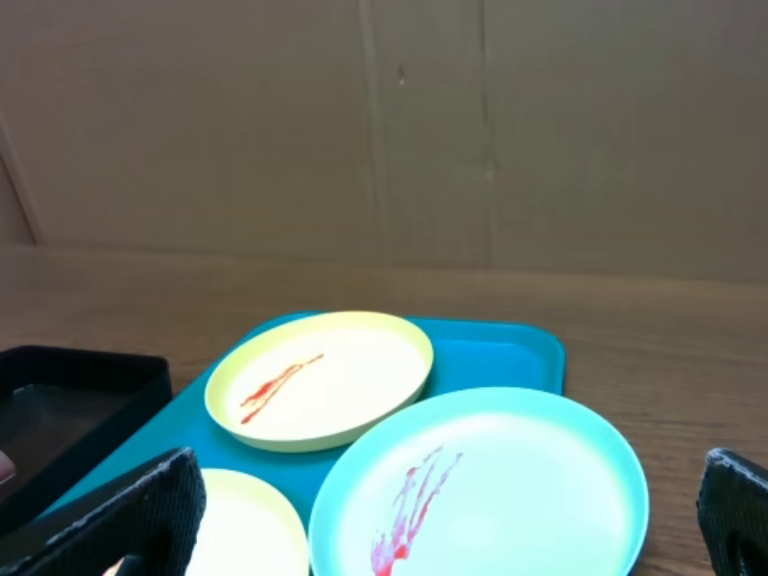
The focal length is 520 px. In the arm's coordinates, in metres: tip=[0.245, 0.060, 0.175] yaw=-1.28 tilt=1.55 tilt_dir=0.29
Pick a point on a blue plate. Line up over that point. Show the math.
Blue plate: pixel (490, 487)
Spot straight below the gripper: below the picture
Offset right in the picture ≈ 0.014 m
Offset up in the picture ≈ 0.169 m
Picture right, in the arm's axes = (cos(yaw), sin(yaw)) = (cos(-1.28), sin(-1.28)) = (0.287, -0.958)
Picture up, in the arm's axes = (-sin(yaw), cos(yaw)) = (0.958, 0.287)
Move = offset right × picture right + offset up × picture up = 0.014 × (0.287, -0.958) + 0.169 × (0.958, 0.287) = (0.166, 0.035) m
Target = tip + move = (0.245, 0.060) + (0.166, 0.035) = (0.411, 0.095) m
Distance to move = √(0.166² + 0.035²) = 0.170 m
Lined up before moving (within 0.02 m)? 0.170 ≥ 0.02, so no
